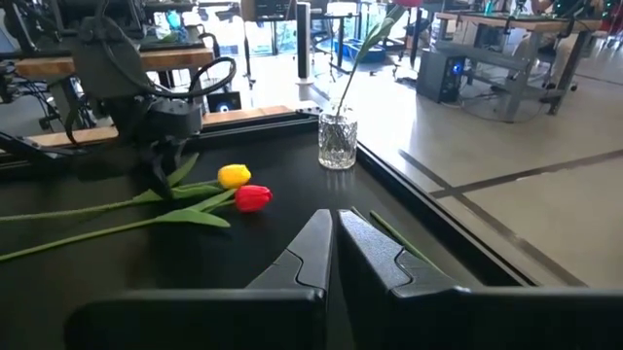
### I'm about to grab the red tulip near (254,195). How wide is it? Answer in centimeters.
I'd estimate 4.8 centimeters.

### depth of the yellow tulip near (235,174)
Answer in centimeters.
I'd estimate 44.5 centimeters.

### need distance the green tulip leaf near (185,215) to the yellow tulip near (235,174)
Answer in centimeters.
Somewhere around 8.6 centimeters.

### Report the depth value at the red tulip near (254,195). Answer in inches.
Close to 16.2 inches.

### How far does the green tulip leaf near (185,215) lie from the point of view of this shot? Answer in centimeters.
Estimated at 40.1 centimeters.

